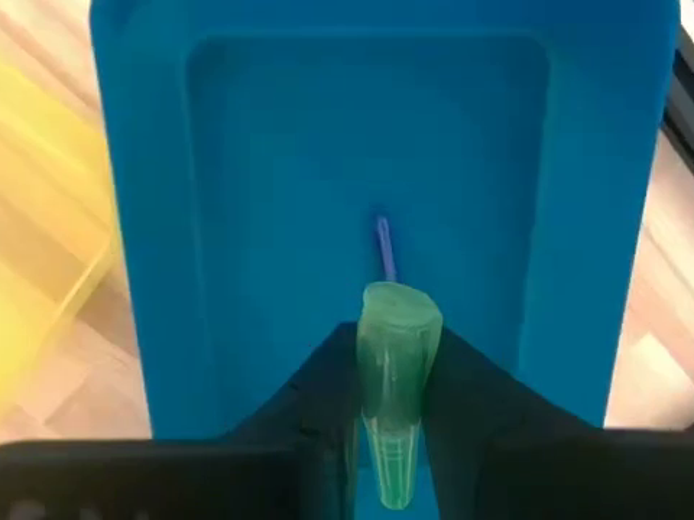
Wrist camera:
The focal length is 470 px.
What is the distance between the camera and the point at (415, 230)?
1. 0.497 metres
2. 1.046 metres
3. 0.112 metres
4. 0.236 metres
4
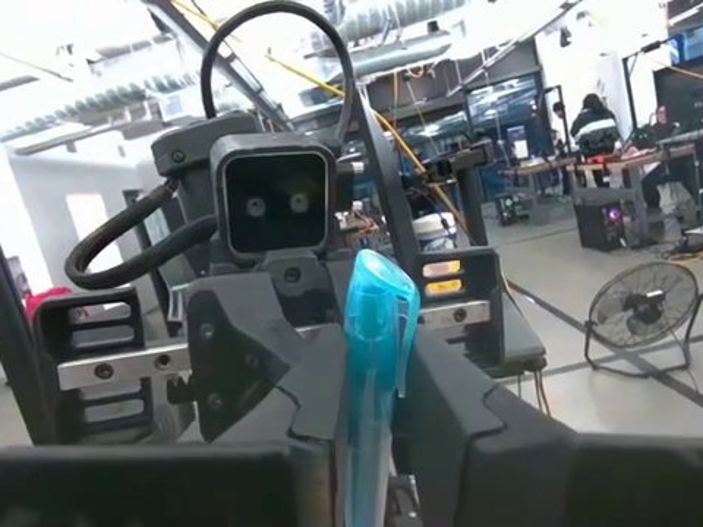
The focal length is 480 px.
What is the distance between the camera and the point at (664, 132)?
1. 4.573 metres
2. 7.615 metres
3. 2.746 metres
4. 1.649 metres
1
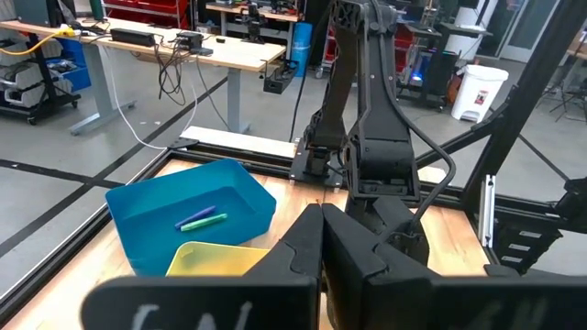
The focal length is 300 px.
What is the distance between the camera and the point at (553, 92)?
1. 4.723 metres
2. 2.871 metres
1
